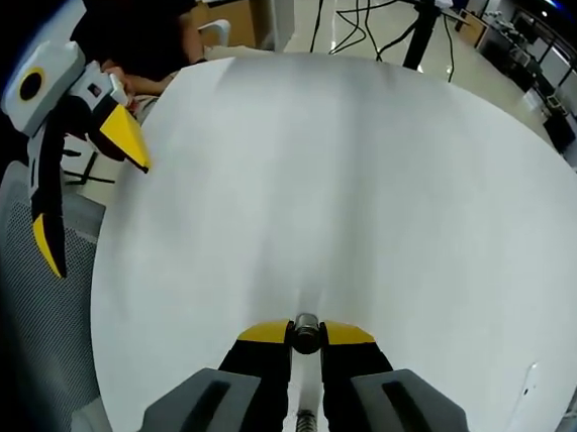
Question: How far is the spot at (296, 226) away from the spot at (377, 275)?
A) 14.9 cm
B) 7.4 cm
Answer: B) 7.4 cm

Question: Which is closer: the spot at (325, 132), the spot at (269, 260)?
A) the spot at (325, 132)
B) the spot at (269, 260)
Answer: B) the spot at (269, 260)

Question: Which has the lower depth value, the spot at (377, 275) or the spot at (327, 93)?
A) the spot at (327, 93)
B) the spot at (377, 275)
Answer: B) the spot at (377, 275)

